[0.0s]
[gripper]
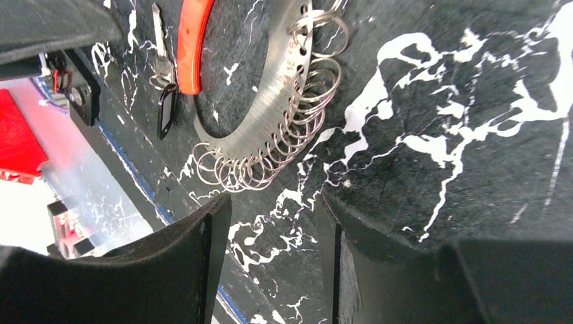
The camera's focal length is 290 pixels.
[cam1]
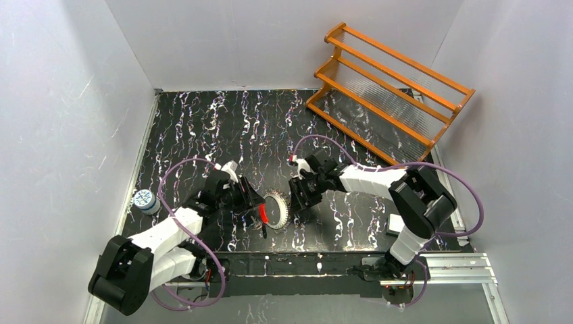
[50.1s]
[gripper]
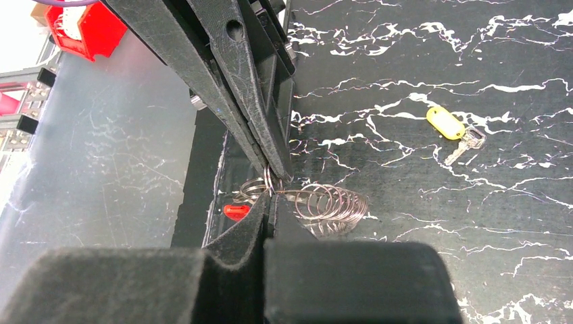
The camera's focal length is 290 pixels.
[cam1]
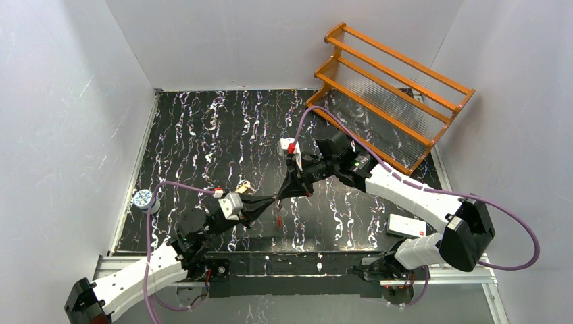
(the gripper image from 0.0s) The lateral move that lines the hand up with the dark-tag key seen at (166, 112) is 7.9 centimeters to the left.
